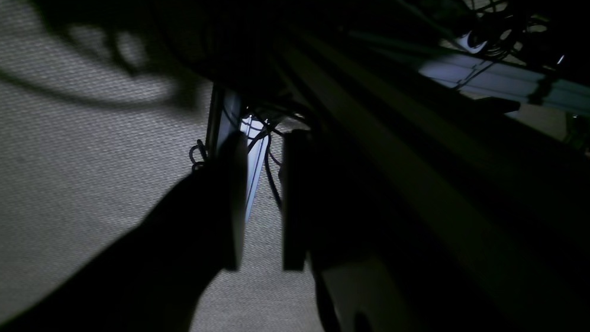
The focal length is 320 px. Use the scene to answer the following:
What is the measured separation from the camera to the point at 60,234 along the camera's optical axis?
606 mm

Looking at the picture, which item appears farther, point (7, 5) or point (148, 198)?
point (148, 198)

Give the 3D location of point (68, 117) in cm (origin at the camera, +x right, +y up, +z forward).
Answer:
(-37.6, 8.1, 51.1)

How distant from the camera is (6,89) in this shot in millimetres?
476

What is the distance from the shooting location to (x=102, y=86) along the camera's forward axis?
49.8cm

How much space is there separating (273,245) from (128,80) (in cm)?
44.5

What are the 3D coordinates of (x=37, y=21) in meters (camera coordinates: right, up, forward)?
(-0.373, 0.209, 0.445)

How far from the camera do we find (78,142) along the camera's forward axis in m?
0.533

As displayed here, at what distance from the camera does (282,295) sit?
81.1 centimetres

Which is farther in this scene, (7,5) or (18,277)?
(18,277)

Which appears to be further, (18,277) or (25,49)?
(18,277)

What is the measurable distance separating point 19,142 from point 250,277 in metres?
0.538

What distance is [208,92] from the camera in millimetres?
531

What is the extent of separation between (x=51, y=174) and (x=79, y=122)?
0.122 metres

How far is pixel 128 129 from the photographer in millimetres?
536

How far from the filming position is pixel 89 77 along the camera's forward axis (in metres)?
0.490

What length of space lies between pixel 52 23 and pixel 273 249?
57.6cm

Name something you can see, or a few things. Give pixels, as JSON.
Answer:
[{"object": "metal rail", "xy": [480, 74]}]
